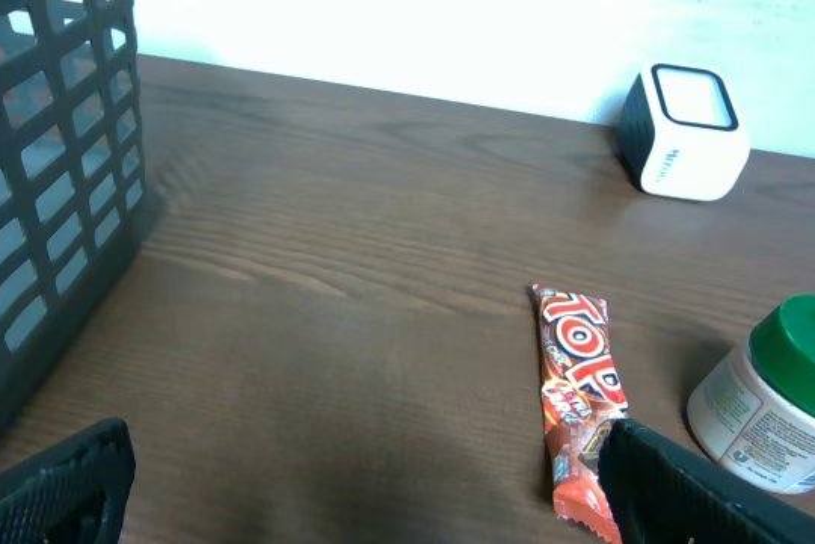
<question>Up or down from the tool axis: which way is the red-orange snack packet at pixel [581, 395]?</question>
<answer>In the end effector's frame, pointing straight at the red-orange snack packet at pixel [581, 395] requires the gripper to move down.</answer>
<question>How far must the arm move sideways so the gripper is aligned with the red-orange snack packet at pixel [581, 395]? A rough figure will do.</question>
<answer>The left/right displacement of the red-orange snack packet at pixel [581, 395] relative to the tool tip is 5 in to the right.</answer>
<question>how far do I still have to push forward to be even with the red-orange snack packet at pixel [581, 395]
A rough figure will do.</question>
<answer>The forward distance from the fingertips along the approach axis to the red-orange snack packet at pixel [581, 395] is 6 in.</answer>
